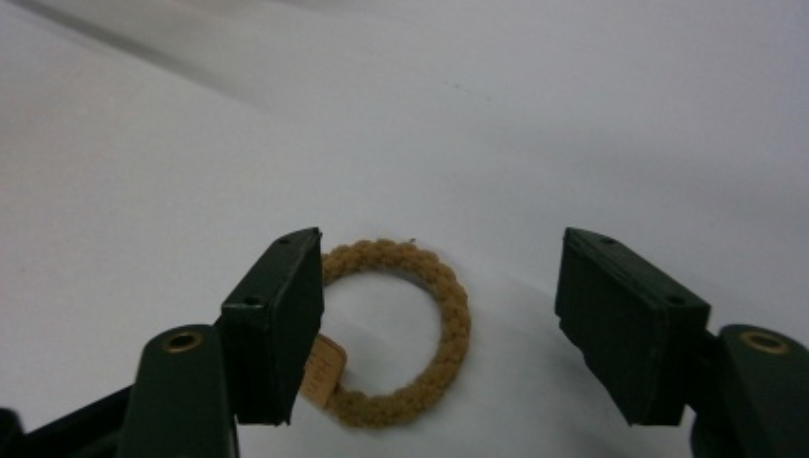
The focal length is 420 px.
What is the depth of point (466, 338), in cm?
11.5
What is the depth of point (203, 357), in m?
0.061
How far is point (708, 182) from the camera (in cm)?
13.6
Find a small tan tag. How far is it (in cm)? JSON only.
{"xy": [327, 361], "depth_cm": 10.8}
